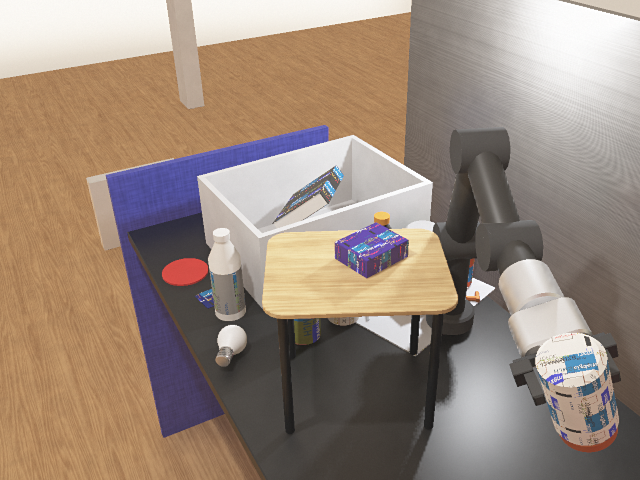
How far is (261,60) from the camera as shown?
5.231 m

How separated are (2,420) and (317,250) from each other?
61.34 inches

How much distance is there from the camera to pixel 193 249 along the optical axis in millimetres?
1499

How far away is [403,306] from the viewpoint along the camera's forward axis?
0.902 metres

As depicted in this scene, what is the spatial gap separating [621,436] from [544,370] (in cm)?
44.4

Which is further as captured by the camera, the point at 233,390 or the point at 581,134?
the point at 581,134

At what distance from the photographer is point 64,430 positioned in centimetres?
205.1

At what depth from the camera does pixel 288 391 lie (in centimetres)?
98.7

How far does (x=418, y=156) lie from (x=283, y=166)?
0.469 metres

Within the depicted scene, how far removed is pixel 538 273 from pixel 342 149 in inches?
32.77

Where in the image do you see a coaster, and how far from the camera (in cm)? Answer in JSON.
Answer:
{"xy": [185, 272], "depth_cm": 141.5}

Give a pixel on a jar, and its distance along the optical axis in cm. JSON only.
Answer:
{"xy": [579, 391], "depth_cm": 66.0}

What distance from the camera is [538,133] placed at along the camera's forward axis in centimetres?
139.7

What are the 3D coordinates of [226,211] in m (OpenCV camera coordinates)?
(-0.186, -0.057, 1.327)

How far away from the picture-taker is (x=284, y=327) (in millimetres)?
922

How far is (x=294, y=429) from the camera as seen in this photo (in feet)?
3.401

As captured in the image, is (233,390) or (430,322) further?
(430,322)

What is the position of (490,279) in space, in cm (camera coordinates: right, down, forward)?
(43.1, 10.0, 168.3)

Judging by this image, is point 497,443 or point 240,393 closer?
point 497,443
